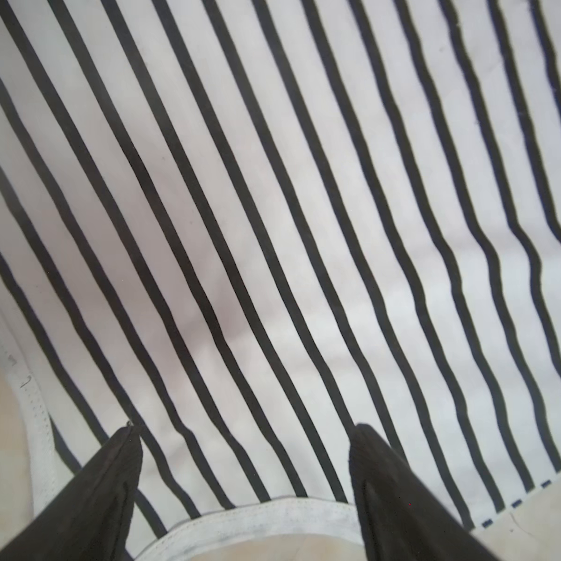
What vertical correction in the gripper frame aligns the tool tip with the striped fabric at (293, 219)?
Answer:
up: 0.044 m
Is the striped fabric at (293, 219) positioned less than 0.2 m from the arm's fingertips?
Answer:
yes
